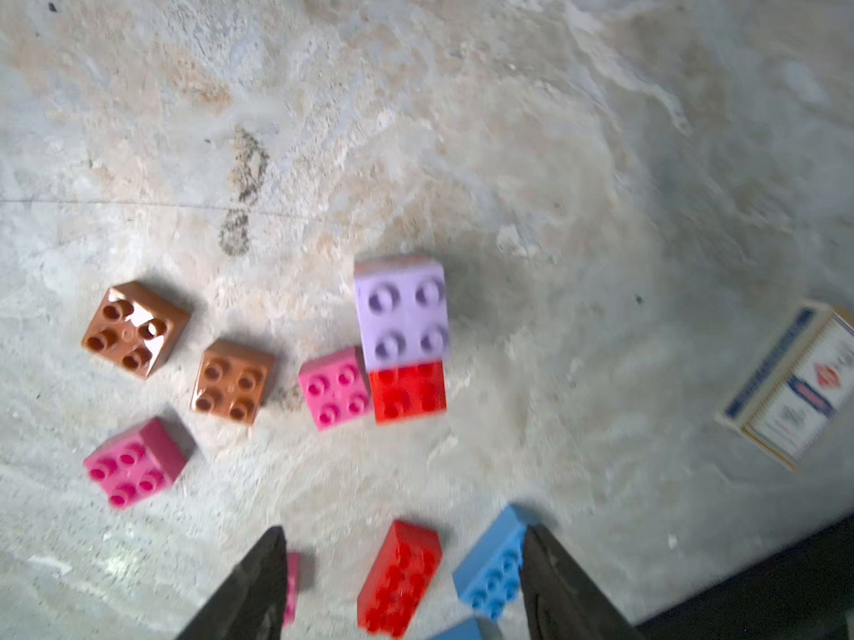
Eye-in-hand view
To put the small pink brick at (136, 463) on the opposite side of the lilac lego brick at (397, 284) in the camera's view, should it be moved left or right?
right
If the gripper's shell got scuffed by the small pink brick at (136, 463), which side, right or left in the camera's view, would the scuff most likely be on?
left
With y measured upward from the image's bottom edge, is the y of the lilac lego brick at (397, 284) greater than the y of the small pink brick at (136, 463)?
yes
